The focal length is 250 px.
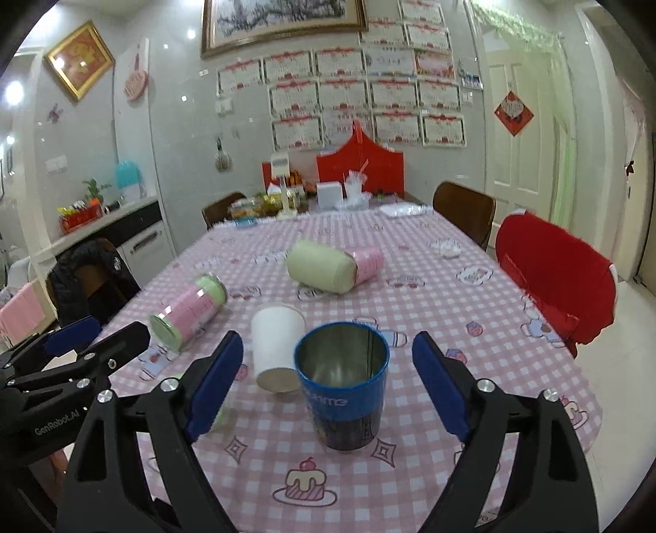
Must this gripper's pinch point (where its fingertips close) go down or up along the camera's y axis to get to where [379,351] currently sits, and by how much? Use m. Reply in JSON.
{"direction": "down", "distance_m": 0.024}

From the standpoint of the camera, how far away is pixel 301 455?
0.621 ft

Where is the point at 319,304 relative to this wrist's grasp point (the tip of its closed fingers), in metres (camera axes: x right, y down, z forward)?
(-0.012, 0.022, 0.284)

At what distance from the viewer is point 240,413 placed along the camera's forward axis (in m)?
0.235

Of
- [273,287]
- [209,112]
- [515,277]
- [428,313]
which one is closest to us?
[428,313]

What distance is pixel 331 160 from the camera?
1.096 m

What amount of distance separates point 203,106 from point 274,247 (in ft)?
3.824

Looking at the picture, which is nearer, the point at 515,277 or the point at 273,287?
the point at 273,287

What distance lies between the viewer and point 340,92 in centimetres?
110.7

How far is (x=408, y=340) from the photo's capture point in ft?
1.038

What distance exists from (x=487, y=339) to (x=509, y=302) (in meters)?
0.112

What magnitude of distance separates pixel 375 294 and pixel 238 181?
1.229 m

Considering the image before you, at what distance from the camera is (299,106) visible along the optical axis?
1.150 metres

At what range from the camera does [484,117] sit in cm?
109.3

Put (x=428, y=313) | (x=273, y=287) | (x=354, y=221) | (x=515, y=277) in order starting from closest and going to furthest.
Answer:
(x=428, y=313) → (x=273, y=287) → (x=515, y=277) → (x=354, y=221)

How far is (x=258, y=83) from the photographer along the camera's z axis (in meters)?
1.082

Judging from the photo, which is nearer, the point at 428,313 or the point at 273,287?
the point at 428,313

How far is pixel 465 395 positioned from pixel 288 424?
0.211m

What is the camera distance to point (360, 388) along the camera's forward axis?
5.51 inches

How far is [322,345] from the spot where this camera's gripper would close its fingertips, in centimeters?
6.7

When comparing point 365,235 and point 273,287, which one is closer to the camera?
point 273,287

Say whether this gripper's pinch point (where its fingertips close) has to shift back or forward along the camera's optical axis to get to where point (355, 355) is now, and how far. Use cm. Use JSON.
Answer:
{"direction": "forward", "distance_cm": 6.5}

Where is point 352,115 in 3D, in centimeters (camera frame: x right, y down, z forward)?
(13.7, -80.8, 116.7)

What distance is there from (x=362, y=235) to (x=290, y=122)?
90.8cm

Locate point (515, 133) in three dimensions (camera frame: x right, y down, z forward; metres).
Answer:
(1.631, -1.158, 1.491)

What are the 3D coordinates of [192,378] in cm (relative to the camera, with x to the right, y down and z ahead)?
(-4.9, 4.0, 7.7)

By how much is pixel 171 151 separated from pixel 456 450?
1.779 meters
